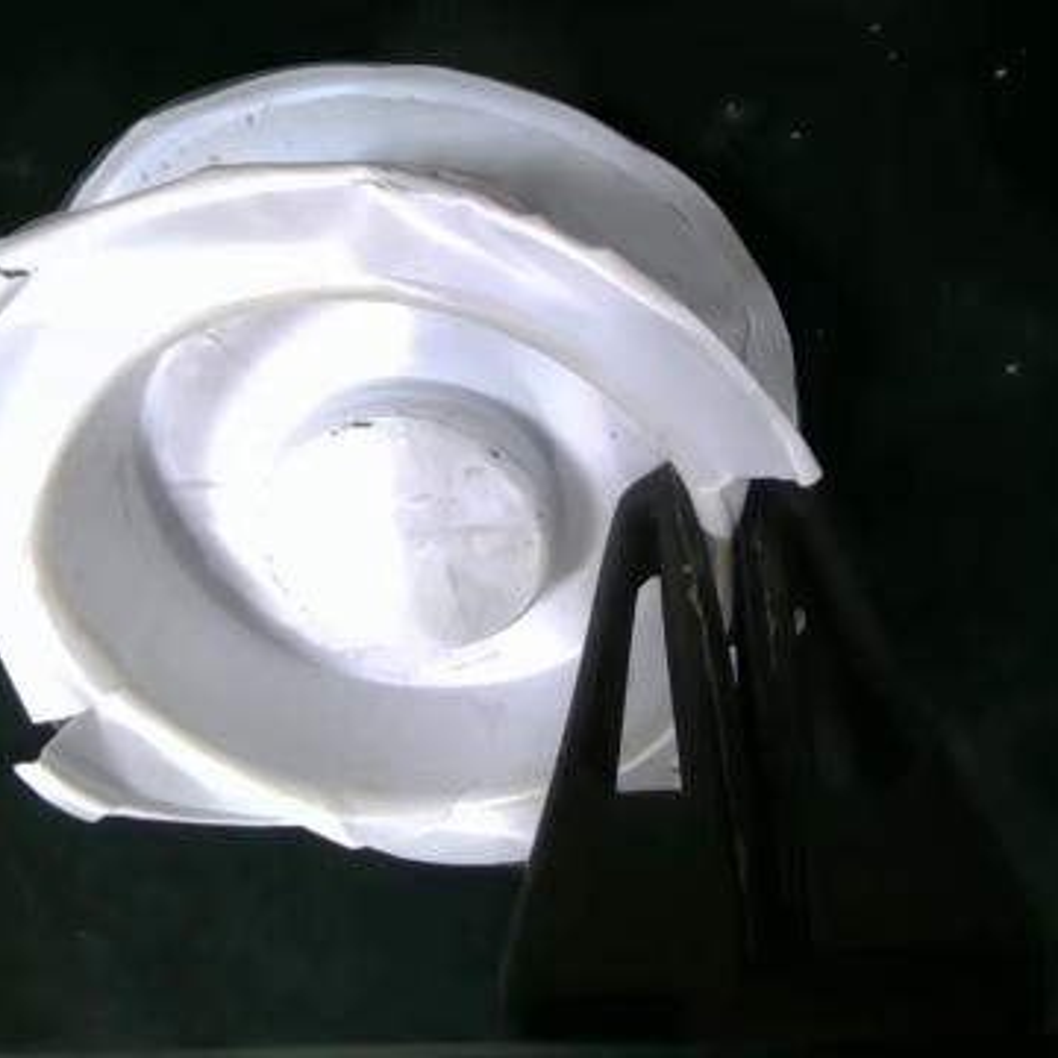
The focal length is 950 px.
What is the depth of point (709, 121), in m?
0.118
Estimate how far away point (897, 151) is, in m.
0.120
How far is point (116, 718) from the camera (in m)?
0.131
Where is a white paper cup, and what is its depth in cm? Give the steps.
Position in the image: (345, 601)
Endpoints: (60, 805), (585, 119)
Span in the image = sqrt((585 - 60)^2 + (805 - 119)^2) = 864 px
Real span ≈ 11.9 cm
Depth = focal length * real span / span in the image = 950 * 11.9 / 864 = 13.1 cm
